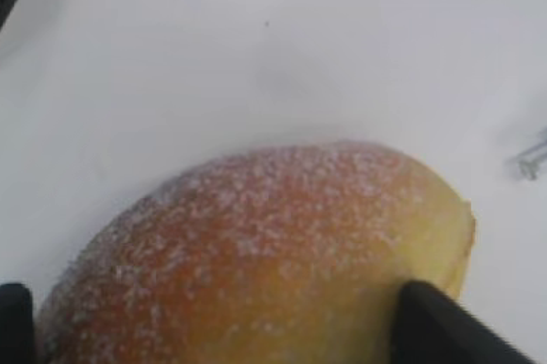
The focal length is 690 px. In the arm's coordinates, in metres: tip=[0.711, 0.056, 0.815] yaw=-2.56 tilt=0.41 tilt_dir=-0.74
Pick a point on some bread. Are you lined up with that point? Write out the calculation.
Bread: pixel (215, 333)
Spot straight below the gripper: (214, 335)
Offset right in the picture ≈ 0.001 m
Offset up in the picture ≈ 0.003 m
Picture right, in the arm's axes = (cos(yaw), sin(yaw)) = (cos(-2.56), sin(-2.56)) = (-0.836, -0.549)
Picture up, in the arm's axes = (-sin(yaw), cos(yaw)) = (0.549, -0.836)
Move = offset right · picture right + offset up · picture up = 0.001 · (-0.836, -0.549) + 0.003 · (0.549, -0.836) = (0.001, -0.003) m
New position = tip + move = (0.711, 0.056) + (0.001, -0.003) = (0.712, 0.053) m
Length of the move = √(0.001² + (-0.003)²) = 0.003 m
Lined up (within 0.02 m)? 0.003 < 0.02, so yes
